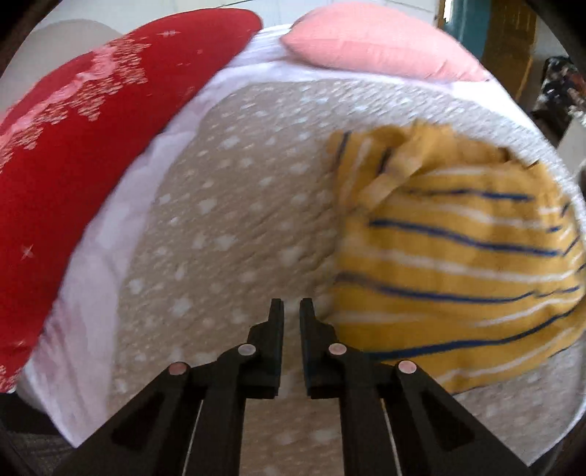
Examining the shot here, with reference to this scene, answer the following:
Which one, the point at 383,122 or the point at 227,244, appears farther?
the point at 383,122

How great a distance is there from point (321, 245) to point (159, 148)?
0.904 feet

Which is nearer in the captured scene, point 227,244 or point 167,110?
point 227,244

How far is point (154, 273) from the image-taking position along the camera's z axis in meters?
0.172

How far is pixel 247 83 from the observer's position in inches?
12.84

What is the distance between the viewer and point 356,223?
17.0cm

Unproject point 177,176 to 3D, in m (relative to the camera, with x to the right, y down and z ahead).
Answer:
(-0.131, -0.079, 0.225)

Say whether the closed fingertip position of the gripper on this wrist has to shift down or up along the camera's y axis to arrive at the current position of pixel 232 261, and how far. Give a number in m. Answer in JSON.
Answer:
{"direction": "up", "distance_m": 0.022}

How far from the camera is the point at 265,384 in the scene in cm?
6.4

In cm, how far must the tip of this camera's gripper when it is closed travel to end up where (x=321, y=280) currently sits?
3.8

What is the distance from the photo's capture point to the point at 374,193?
0.567ft

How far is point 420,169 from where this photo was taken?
0.571ft

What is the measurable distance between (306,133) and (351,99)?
0.386 feet

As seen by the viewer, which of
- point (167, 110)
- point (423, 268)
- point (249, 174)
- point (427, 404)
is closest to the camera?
point (427, 404)

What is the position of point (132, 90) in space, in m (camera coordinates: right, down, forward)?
(-0.216, -0.210, 0.190)

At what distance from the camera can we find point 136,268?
0.578 ft

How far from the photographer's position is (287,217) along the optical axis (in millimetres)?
186

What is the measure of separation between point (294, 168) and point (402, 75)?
354mm

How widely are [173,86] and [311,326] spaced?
0.400m

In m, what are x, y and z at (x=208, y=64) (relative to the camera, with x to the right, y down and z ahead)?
(-0.176, -0.384, 0.337)

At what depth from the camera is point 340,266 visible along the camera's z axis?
158 millimetres

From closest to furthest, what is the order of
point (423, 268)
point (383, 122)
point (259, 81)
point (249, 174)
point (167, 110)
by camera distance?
point (423, 268)
point (249, 174)
point (383, 122)
point (167, 110)
point (259, 81)

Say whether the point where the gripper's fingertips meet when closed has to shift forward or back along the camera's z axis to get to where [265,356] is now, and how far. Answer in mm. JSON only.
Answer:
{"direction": "back", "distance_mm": 54}

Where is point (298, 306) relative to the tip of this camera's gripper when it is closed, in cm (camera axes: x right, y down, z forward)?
(0.5, 0.7, 2.1)

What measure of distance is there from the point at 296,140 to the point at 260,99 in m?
0.127

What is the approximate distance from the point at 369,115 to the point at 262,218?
20.7 centimetres

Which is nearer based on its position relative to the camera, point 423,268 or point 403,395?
point 403,395
